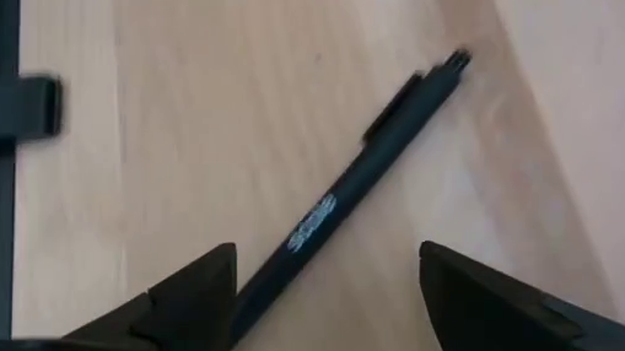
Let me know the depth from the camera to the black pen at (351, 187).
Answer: Depth: 116 mm.
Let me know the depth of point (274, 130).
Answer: Depth: 133 mm.
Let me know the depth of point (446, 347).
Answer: Depth: 91 mm.
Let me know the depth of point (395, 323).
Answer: Depth: 109 mm.
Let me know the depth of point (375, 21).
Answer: Depth: 140 mm.
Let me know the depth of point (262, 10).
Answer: Depth: 147 mm.
